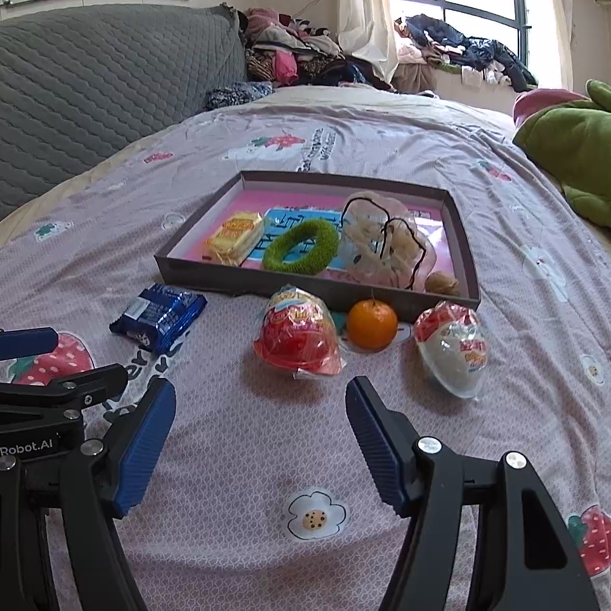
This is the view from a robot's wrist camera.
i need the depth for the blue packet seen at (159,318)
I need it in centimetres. It's 24.2 cm away.
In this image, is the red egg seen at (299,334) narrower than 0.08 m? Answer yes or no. Yes.
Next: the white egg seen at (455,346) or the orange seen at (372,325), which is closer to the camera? That would be the white egg.
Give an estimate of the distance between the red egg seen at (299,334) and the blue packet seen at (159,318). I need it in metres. The distance is about 0.121 m.
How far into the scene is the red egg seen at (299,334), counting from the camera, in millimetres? The camera is 179 mm from the red egg seen at (299,334).
